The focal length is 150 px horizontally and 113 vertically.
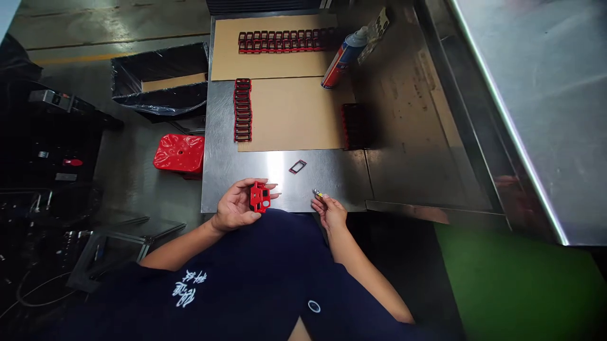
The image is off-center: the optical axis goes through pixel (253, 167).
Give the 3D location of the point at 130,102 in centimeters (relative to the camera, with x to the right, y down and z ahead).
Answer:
(-64.7, -45.1, 78.7)

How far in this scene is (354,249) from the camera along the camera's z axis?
35.7 cm

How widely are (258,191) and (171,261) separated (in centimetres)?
22.0

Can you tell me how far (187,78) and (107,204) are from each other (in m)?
1.752

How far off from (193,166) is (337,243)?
2.784 ft

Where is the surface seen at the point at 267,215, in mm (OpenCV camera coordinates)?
(35, 158, 371)

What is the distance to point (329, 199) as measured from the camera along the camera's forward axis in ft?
1.447

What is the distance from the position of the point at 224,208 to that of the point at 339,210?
0.343m

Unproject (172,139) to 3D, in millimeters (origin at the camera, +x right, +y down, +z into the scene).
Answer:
(-513, -236, 947)

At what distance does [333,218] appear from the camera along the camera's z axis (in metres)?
0.415

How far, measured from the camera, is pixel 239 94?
576mm

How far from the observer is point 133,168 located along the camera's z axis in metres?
1.529

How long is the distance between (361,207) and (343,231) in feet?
0.532

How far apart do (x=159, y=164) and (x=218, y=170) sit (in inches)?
23.97

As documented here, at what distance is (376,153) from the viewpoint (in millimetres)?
476

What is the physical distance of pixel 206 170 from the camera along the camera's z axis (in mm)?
550

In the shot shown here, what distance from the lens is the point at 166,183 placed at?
1495 millimetres

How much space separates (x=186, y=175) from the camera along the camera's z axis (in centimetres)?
147.3
